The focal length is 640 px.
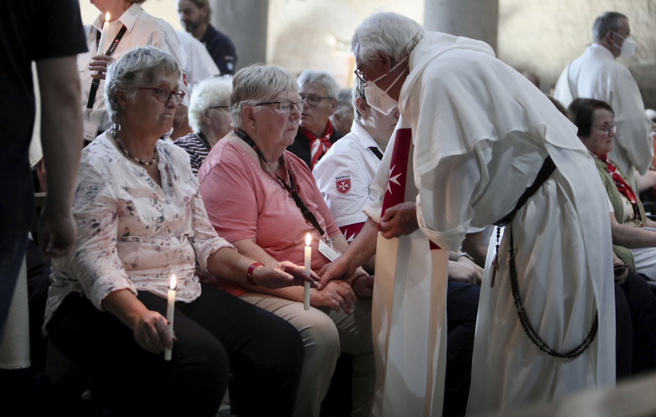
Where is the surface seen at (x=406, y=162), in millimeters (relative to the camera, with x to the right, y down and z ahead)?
(310, -182, 2551)

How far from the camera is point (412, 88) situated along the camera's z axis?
2250 mm

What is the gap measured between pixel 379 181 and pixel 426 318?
0.59 m

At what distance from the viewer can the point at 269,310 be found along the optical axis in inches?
100

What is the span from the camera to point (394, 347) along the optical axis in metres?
2.58

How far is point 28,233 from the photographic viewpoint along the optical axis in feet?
4.91

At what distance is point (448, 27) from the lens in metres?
7.22

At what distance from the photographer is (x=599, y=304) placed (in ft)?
7.35

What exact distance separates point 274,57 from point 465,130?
751 cm

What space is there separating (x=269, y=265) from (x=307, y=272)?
0.44 metres

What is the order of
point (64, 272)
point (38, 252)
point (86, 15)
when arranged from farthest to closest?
point (86, 15)
point (38, 252)
point (64, 272)

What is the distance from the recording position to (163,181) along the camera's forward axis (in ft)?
7.67

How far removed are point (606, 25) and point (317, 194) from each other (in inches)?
170

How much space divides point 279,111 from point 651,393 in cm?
219

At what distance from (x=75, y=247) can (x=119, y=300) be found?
24 centimetres

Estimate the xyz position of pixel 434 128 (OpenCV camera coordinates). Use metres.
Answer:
(0.35, -0.26, 2.13)

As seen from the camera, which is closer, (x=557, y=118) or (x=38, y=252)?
(x=557, y=118)

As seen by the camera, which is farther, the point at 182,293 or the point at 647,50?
the point at 647,50

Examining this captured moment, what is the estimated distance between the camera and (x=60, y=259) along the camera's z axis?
2.12m

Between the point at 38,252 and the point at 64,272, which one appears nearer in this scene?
the point at 64,272

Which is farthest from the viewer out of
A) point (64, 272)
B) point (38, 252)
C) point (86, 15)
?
point (86, 15)

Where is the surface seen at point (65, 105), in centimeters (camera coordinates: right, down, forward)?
(-63, -25, 155)

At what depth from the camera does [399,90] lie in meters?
2.53
